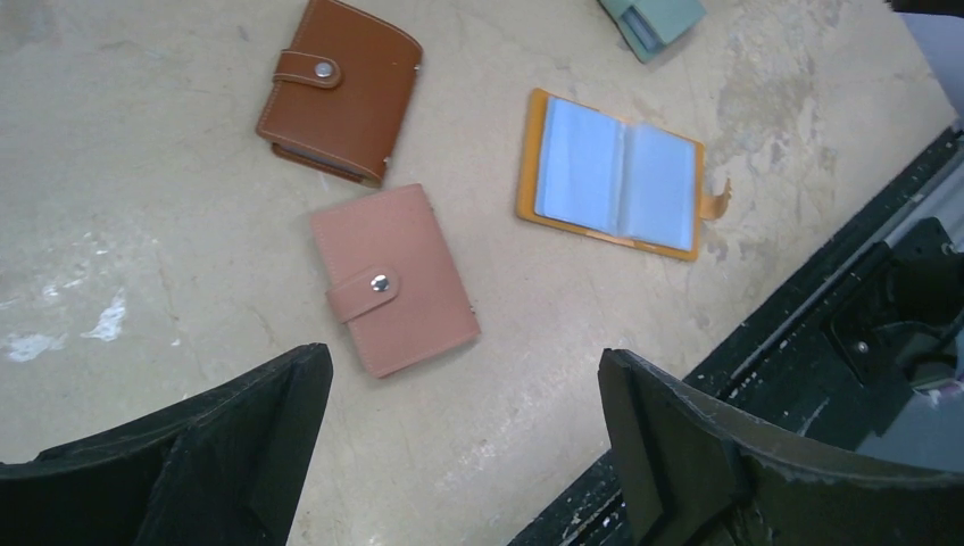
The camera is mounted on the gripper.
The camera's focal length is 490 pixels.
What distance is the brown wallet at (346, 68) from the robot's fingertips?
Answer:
0.240 m
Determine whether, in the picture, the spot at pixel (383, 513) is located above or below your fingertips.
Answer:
below
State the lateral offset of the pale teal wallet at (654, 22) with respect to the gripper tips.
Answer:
right: 0.139 m
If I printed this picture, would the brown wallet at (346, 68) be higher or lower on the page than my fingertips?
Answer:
higher
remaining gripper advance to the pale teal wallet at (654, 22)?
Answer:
0.328 m
